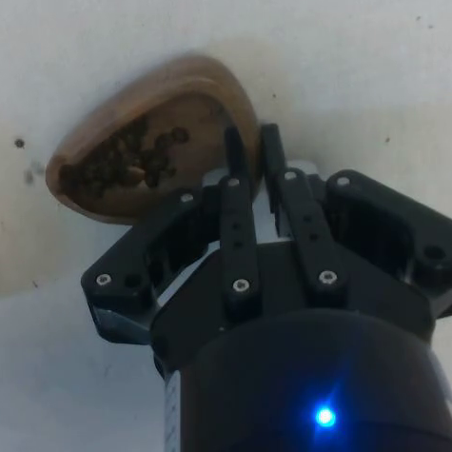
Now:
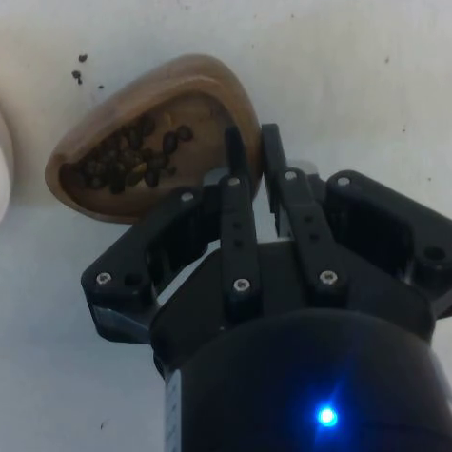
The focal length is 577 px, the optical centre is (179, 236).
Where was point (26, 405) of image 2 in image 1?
out of view
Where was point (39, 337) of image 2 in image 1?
[9, 422]
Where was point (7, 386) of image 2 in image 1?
out of view
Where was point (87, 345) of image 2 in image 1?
[62, 429]
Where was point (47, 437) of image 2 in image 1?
out of view
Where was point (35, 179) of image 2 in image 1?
out of view
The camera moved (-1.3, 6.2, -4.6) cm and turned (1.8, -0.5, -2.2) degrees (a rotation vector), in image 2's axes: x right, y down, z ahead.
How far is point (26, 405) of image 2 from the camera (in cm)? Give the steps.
Match in image 1: out of view, so can't triangulate
Depth ≈ 52.0 cm
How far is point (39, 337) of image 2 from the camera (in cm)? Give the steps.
Match in image 1: (9, 422)
Lens distortion: small
Without the rotation = (9, 422) rotated by (-1.8, 0.5, 2.2) degrees = (5, 435)
Disparity in y = 435 - 337 = 98 px
Pixels from centre = 435 - 236 = 199 px
Depth = (focal length · move down - pixels from centre · move ahead) / disparity = (577 · 6.2 - 199 · (-4.6)) / 98 = (3577.4 - (-915.4)) / 98 = 4492.8 / 98 = 45.8 cm
